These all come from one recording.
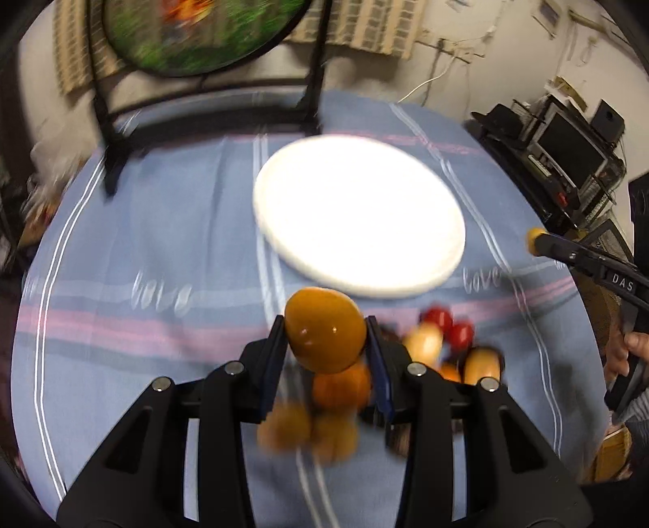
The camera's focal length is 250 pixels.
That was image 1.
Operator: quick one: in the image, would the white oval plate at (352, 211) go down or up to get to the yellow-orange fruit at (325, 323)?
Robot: down
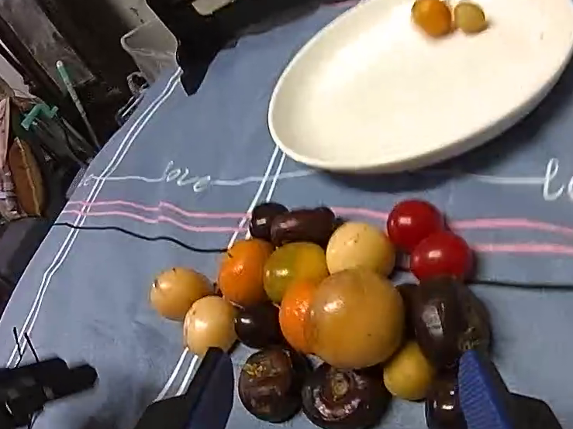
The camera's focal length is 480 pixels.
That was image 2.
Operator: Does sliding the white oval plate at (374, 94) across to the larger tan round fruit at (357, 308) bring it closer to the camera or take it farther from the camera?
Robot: closer
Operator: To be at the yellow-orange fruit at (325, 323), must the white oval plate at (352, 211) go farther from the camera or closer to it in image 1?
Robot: closer
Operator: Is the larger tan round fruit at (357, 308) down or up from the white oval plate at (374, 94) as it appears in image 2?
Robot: down
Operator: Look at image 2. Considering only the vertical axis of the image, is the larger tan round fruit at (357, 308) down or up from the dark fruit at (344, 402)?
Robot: up
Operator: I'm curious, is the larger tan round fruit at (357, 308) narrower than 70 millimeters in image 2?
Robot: yep
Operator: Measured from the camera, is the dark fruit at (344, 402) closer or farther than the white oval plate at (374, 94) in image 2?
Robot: closer
